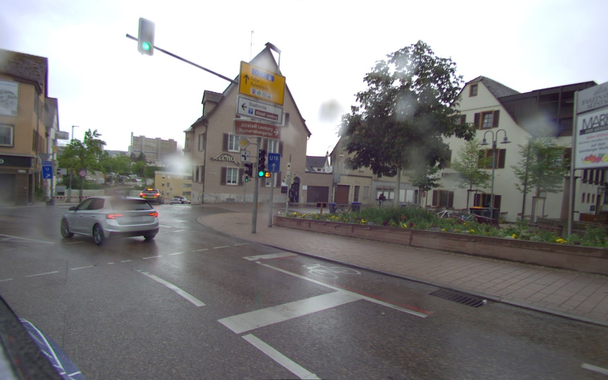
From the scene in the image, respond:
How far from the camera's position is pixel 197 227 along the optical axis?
1427 cm

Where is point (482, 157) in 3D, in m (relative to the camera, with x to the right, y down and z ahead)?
(12.65, -2.09, 21.77)

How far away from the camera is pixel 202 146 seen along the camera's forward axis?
32.7 metres

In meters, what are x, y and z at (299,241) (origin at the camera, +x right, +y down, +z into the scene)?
(0.01, 1.69, 10.47)

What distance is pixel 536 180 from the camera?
18.3 m

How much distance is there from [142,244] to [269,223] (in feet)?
26.8

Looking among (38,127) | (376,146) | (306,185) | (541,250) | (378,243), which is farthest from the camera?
(306,185)

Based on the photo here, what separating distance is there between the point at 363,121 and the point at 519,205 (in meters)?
15.7

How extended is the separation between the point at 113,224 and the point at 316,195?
93.1 ft

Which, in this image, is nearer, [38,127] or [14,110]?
[14,110]

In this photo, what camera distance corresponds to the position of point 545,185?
17.6 m

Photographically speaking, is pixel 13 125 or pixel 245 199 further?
pixel 245 199

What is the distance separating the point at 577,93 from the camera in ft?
24.5

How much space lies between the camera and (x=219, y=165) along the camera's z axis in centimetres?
3055

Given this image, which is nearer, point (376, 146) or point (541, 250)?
point (541, 250)

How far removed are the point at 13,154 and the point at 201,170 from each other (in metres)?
13.9

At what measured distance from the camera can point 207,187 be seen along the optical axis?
98.9 feet

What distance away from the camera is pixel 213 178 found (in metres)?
30.3

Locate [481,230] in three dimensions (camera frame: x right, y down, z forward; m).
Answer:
(5.28, 1.16, 9.15)

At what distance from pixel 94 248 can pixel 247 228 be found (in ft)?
21.6

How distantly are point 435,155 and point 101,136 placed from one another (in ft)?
110

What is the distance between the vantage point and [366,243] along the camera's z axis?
32.1ft

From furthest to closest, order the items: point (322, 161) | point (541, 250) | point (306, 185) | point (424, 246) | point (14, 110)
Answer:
1. point (322, 161)
2. point (306, 185)
3. point (14, 110)
4. point (424, 246)
5. point (541, 250)
